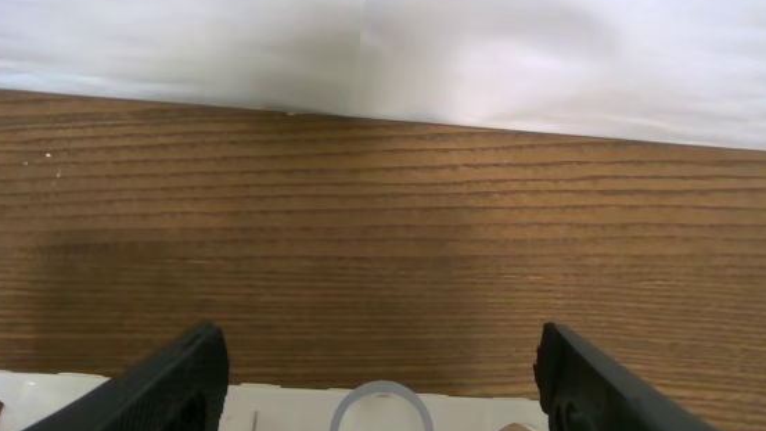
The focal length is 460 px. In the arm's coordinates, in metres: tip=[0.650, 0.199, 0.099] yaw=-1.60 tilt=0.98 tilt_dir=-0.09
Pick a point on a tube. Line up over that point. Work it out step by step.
Tube: pixel (381, 390)
Spot straight below the gripper: (354, 396)
Error right in the picture ≈ 0.012 m
Error up in the picture ≈ 0.003 m
Picture right, in the arm's axes = (cos(yaw), sin(yaw)) = (cos(-1.60), sin(-1.60)) = (-0.029, -1.000)
Picture up, in the arm's axes = (-sin(yaw), cos(yaw)) = (1.000, -0.029)
Move = error right × picture right + error up × picture up = 0.012 × (-0.029, -1.000) + 0.003 × (1.000, -0.029) = (0.003, -0.012) m
Target = tip + move = (0.650, 0.199) + (0.003, -0.012) = (0.653, 0.187) m
Length of the move = √(0.003² + (-0.012)²) = 0.012 m
Lined up already (within 0.02 m)? 0.012 < 0.02, so yes
